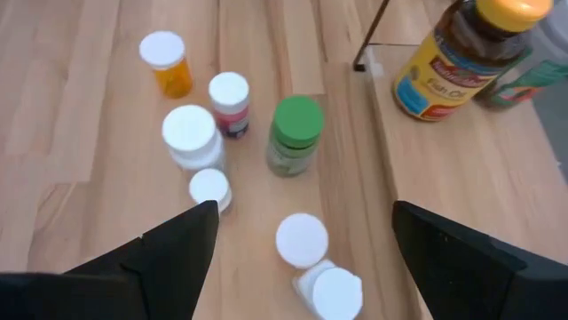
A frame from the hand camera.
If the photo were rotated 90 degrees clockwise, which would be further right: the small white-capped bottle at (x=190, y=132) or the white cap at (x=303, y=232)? the small white-capped bottle
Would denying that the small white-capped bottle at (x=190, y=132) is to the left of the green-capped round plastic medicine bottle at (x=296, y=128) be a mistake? yes
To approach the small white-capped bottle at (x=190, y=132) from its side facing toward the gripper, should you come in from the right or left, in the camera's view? right
